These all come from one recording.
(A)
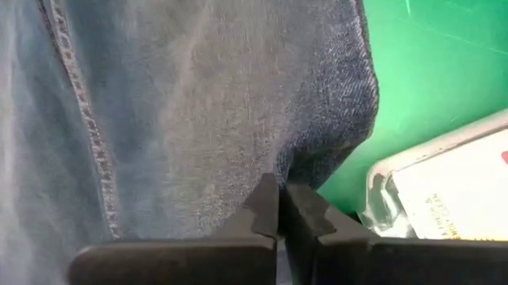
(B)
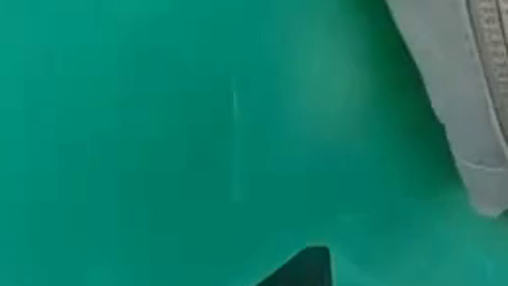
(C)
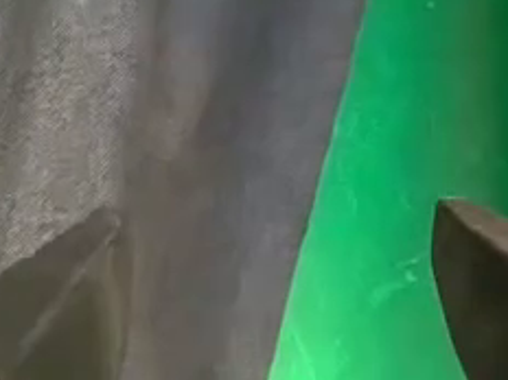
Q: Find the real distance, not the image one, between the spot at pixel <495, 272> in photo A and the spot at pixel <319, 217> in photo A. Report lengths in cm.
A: 3.5 cm
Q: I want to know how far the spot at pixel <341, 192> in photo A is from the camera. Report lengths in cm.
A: 21.6 cm
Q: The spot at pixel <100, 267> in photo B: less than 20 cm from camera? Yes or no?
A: yes
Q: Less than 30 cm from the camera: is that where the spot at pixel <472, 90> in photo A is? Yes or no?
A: yes
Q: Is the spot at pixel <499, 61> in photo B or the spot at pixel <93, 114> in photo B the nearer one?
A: the spot at pixel <499, 61> in photo B
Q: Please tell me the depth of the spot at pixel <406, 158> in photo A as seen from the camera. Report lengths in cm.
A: 19.3 cm
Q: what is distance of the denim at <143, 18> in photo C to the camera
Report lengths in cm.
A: 21.9 cm
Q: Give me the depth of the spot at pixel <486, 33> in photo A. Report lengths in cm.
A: 19.2 cm
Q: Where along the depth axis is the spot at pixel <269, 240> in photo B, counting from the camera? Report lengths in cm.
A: 14.7 cm
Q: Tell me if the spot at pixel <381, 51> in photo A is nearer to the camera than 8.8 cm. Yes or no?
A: no
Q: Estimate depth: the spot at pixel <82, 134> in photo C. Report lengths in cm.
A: 20.7 cm
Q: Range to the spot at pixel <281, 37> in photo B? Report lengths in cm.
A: 14.2 cm
